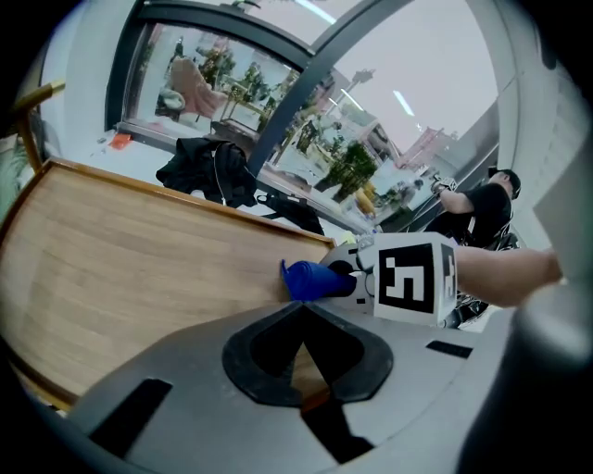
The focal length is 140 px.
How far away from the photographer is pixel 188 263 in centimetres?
14.6

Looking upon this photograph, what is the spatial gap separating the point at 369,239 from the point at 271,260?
5.85 inches

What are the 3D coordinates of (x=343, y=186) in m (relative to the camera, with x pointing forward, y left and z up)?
(0.972, -0.319, 0.356)

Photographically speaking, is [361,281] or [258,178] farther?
[258,178]

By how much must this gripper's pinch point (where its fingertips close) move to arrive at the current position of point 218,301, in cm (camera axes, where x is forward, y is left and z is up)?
(3.6, 10.6, -2.7)

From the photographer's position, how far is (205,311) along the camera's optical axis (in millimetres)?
131

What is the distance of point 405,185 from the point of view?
99.5cm

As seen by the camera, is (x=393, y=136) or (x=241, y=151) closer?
(x=241, y=151)

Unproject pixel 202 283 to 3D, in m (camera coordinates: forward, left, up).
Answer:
(0.145, 0.118, -0.059)

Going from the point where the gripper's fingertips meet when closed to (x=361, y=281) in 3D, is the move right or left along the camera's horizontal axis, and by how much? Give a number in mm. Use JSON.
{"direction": "right", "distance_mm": 69}

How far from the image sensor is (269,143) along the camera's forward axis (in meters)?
0.556

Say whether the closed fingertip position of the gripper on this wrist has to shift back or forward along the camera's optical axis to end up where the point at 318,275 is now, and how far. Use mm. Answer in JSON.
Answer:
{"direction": "forward", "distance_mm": 64}

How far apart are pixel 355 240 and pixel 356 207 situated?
28.8cm

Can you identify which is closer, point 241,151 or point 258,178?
point 241,151

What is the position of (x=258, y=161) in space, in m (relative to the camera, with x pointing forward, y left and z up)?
(0.605, 0.197, 0.349)

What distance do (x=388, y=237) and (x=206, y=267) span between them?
21.0 centimetres

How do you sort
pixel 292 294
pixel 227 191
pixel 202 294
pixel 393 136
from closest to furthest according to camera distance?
pixel 202 294 → pixel 292 294 → pixel 227 191 → pixel 393 136

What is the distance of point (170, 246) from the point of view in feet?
0.458

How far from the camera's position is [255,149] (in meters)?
0.572

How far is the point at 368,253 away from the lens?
0.455ft

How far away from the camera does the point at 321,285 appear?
174 millimetres

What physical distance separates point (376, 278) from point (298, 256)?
0.159m

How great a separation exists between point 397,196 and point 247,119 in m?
1.277

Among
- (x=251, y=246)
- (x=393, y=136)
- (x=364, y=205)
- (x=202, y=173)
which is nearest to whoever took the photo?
(x=251, y=246)

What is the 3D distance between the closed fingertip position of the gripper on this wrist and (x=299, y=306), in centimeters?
1.3

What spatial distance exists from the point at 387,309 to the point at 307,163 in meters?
0.862

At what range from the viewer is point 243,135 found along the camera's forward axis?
598mm
